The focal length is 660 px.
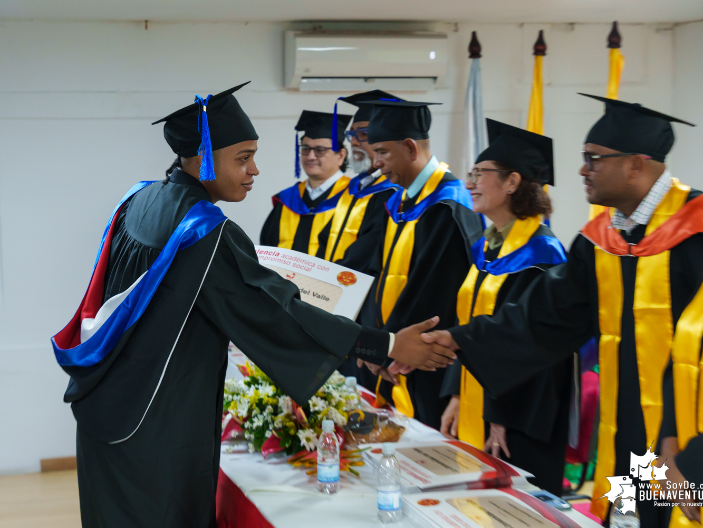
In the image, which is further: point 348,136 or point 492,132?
point 348,136

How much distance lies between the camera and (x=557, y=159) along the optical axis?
5543 millimetres

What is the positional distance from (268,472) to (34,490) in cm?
324

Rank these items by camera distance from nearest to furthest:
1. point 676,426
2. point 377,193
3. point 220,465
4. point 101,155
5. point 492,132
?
point 676,426
point 220,465
point 492,132
point 377,193
point 101,155

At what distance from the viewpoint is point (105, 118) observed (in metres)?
4.88

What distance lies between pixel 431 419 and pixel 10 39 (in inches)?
158

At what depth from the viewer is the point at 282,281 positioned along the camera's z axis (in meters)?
1.96

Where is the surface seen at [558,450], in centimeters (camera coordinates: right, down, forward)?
(80, 72, 257)

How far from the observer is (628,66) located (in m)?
5.55

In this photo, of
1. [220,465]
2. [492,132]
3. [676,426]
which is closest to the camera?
[676,426]

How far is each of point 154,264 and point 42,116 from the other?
3.62 metres

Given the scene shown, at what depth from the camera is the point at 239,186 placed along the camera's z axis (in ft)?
6.82

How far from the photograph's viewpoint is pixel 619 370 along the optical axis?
7.09 ft

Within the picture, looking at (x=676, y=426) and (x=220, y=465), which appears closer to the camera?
(x=676, y=426)

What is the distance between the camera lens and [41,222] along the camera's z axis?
4.84 m

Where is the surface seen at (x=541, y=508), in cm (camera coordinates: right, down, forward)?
(49, 63, 171)

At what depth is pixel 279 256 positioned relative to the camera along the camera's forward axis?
2500 mm

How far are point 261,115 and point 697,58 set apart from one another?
356 centimetres

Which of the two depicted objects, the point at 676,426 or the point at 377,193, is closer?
the point at 676,426

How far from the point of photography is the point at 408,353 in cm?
242

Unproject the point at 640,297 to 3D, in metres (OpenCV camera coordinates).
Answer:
(0.90, 0.10, 2.07)

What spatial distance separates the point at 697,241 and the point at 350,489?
125cm

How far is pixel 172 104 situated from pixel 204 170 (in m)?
3.34
